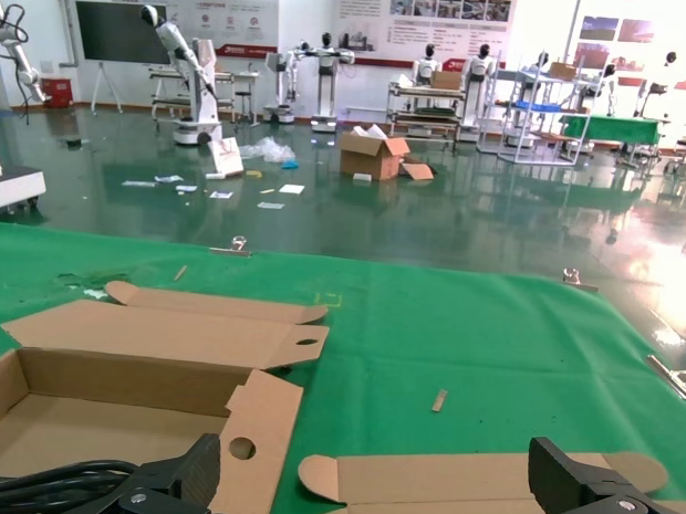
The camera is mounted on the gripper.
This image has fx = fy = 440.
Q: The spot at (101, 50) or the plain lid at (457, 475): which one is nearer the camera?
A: The plain lid at (457, 475)
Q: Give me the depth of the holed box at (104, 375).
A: About 1.3 feet
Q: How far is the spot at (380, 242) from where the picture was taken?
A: About 9.3 feet
